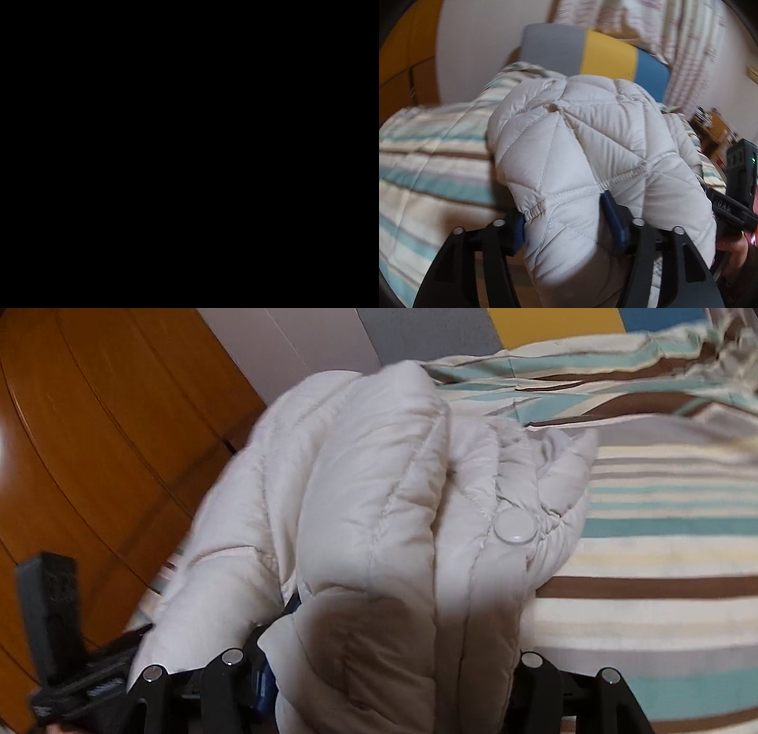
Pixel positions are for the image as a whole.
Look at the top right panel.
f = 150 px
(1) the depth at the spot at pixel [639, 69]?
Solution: 0.809 m.
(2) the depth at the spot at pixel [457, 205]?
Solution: 0.150 m.
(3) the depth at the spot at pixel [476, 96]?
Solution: 1.065 m.
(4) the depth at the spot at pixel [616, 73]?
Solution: 0.802 m.
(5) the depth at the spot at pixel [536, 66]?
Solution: 0.690 m.
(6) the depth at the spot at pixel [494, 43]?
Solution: 0.774 m.
